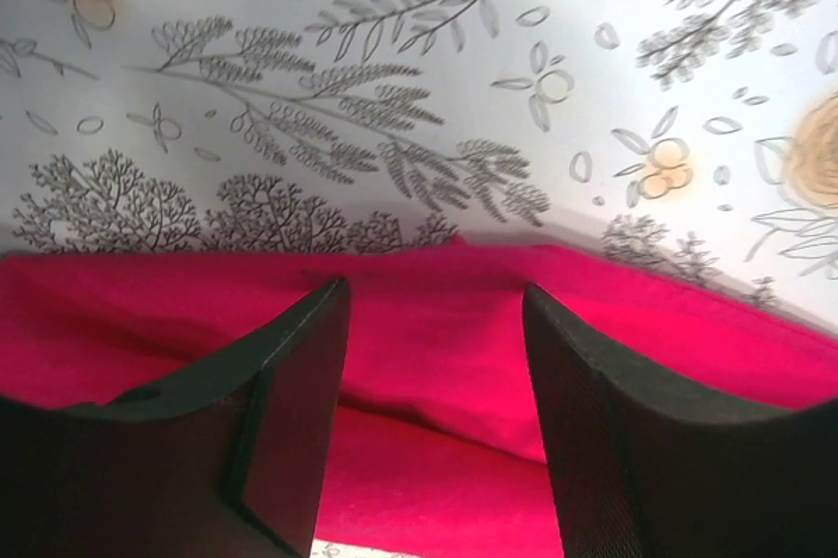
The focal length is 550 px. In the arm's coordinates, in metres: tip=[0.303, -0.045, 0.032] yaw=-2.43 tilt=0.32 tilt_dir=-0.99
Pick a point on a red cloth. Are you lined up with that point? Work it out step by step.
Red cloth: pixel (94, 326)
Where the gripper would land: (430, 276)
Error right in the image ≈ -0.099 m
Error up in the image ≈ -0.015 m
Image right, in the arm's axes = (cos(yaw), sin(yaw)) = (cos(-2.43), sin(-2.43)) = (-0.757, -0.653)
Image up, in the arm's axes = (-sin(yaw), cos(yaw)) = (0.653, -0.757)
Move = error right · image right + error up · image up = -0.099 · (-0.757, -0.653) + (-0.015) · (0.653, -0.757) = (0.065, 0.076) m
Goal = tip + move = (0.303, -0.045) + (0.065, 0.076) = (0.368, 0.031) m
Distance to move = √(0.065² + 0.076²) = 0.100 m
Lined up (within 0.02 m)? 0.100 ≥ 0.02, so no
